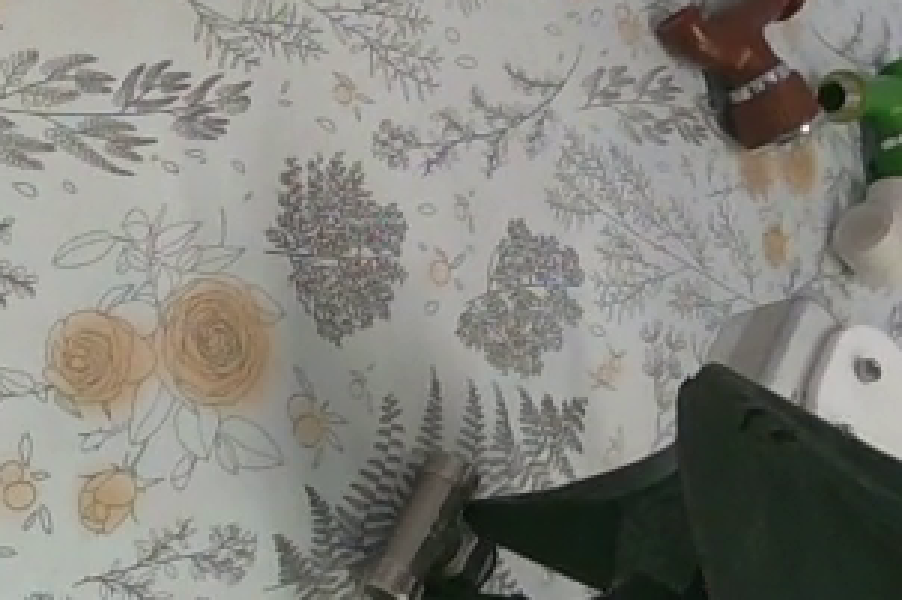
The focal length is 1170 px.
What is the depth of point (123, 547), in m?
0.32
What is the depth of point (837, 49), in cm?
62.5
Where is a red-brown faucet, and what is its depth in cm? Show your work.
Location: (769, 97)
Endpoints: (731, 4), (797, 132)
Size in pixels = √((797 - 731)² + (132 - 4)²) = 144 px
Real size ≈ 6.5 cm
Depth = focal length · real size / size in pixels = 1170 · 6.5 / 144 = 52.8 cm
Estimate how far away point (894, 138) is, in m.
0.62
